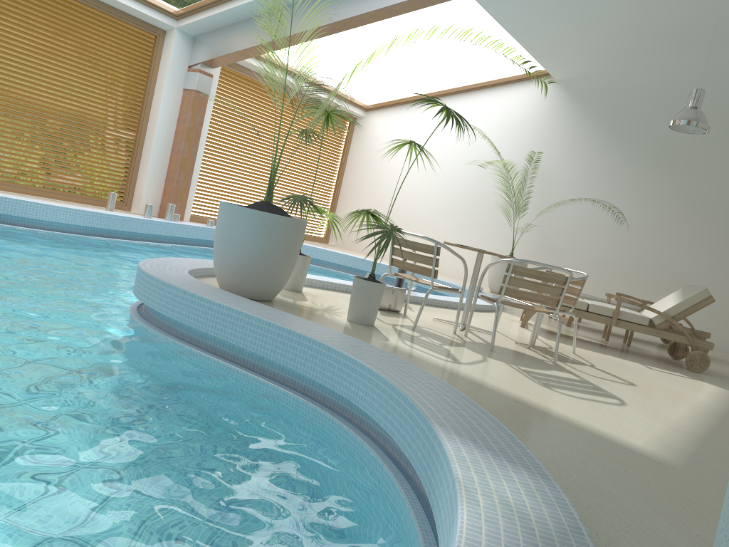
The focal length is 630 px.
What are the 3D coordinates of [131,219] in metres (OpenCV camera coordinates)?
(-3.17, -0.74, 8.59)

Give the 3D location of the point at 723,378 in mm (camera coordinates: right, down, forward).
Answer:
(3672, 1074, 6455)

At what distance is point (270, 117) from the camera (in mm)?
12876

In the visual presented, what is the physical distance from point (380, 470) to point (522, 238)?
10.1 meters

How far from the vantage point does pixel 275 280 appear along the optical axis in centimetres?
456

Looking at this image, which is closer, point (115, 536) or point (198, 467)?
point (115, 536)

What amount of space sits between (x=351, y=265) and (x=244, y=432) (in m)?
8.65

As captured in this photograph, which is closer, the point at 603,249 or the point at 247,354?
the point at 247,354

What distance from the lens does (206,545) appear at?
1.80 m

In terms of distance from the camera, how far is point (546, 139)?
1204 centimetres

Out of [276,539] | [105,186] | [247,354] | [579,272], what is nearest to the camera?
[276,539]

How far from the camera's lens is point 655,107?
11.0 meters

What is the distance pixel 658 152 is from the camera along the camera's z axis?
1089cm

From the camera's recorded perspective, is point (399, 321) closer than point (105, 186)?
Yes

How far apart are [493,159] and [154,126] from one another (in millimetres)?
6455

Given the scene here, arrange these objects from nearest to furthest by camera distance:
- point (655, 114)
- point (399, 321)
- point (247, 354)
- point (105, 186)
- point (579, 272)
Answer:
1. point (247, 354)
2. point (399, 321)
3. point (579, 272)
4. point (105, 186)
5. point (655, 114)

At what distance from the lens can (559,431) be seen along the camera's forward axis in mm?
2910

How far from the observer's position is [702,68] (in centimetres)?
1059

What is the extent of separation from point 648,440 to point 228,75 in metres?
10.5

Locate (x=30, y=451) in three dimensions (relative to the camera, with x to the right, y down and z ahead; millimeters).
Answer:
(-1118, 596, 2117)

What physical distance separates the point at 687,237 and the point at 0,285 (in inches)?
397

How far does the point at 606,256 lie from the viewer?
11283mm

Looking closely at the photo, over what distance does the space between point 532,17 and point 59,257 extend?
24.2 ft
